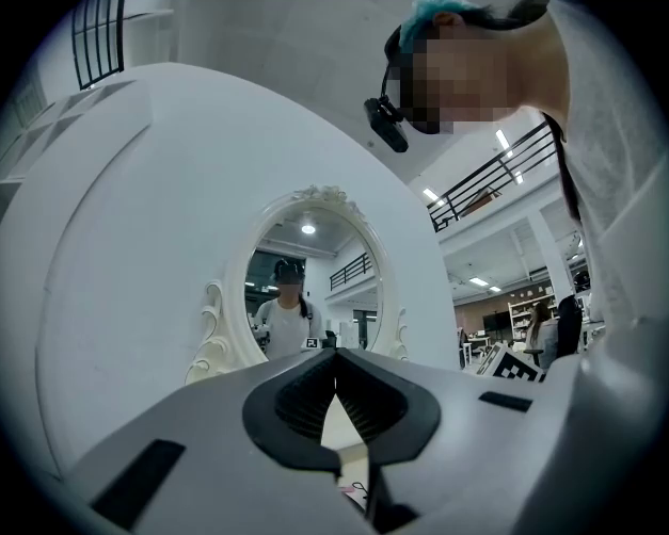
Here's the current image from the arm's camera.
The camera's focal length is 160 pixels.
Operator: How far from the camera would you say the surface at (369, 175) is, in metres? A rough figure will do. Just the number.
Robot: 0.89
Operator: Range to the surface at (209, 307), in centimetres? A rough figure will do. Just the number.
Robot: 30
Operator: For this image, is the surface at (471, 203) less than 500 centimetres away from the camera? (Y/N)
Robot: Y
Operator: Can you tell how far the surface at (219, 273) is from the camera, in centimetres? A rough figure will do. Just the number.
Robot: 35
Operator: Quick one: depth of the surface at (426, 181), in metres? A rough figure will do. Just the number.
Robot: 4.21
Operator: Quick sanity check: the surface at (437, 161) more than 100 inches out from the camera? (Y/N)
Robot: Y
